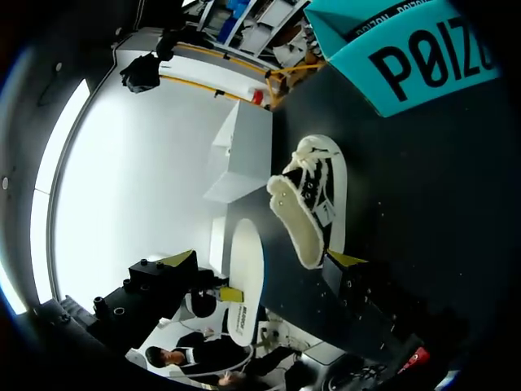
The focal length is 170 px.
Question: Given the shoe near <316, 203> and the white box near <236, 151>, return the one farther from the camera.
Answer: white box

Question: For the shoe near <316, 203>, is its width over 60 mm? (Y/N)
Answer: Y

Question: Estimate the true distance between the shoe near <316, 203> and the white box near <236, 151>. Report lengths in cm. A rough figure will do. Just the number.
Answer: 32

